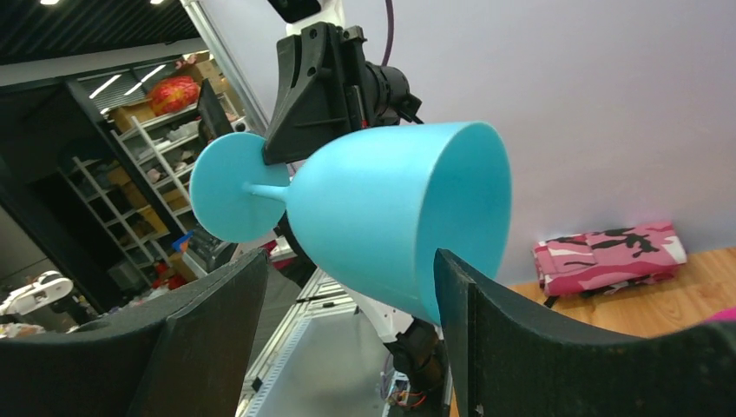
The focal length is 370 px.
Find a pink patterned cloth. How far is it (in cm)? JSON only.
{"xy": [607, 261], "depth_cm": 68.9}
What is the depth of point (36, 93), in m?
3.80
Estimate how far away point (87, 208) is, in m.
4.12
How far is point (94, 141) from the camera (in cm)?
409.1
